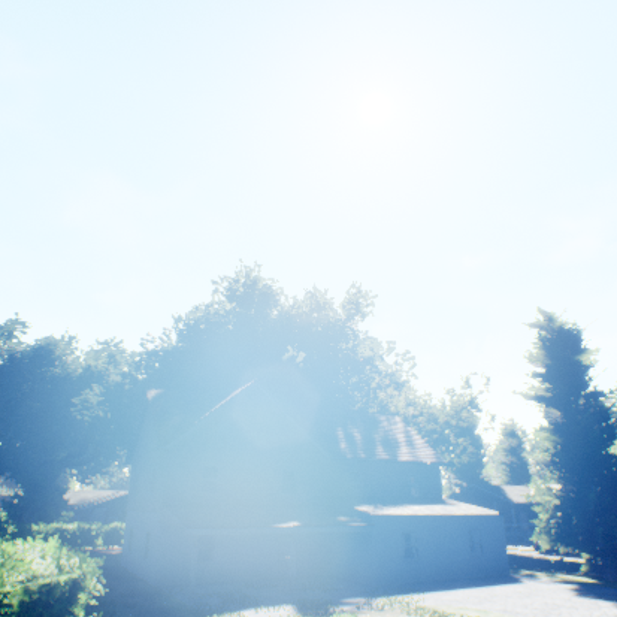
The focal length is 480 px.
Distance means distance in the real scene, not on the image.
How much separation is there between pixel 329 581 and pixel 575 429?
16.6 meters

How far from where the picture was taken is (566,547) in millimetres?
27874

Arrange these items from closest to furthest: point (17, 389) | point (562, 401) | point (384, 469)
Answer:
point (562, 401), point (384, 469), point (17, 389)

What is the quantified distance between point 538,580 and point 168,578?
20.1 metres

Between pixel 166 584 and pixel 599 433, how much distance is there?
2585 cm

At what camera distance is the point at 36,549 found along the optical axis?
991 centimetres

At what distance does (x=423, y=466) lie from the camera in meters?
34.2

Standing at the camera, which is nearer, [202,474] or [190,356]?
[202,474]

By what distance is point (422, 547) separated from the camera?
84.8ft

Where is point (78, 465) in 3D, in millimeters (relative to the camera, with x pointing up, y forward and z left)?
(-23253, 66689, 33381)

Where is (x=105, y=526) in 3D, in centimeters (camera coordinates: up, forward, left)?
(-2160, 4450, 1984)

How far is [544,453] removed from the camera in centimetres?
3010

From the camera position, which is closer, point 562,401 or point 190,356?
point 562,401

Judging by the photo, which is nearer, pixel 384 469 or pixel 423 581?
pixel 423 581

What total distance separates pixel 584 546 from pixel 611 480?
3830 mm

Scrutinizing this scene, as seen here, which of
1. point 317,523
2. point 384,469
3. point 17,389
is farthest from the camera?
point 17,389

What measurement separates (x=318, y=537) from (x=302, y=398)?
45.6 ft

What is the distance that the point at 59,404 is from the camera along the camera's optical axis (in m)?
61.1

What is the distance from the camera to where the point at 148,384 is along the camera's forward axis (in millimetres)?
43253

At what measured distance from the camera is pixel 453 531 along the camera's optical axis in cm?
2732

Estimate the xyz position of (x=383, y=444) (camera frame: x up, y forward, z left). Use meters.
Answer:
(-10.27, 34.51, -5.42)

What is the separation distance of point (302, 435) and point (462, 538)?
1121 cm

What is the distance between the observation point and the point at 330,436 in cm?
3300
